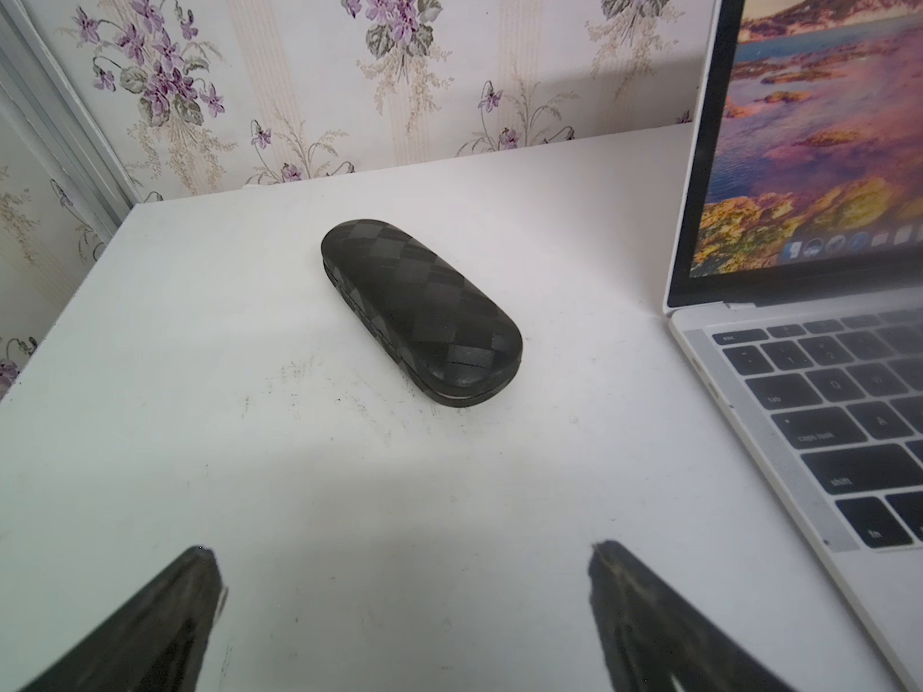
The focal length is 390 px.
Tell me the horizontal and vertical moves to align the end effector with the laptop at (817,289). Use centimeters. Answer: 22.9 to the right / 1.4 up
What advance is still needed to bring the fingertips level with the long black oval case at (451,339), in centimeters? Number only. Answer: 11.0
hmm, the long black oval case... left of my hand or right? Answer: right
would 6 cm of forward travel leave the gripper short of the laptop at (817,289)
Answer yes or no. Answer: Yes.
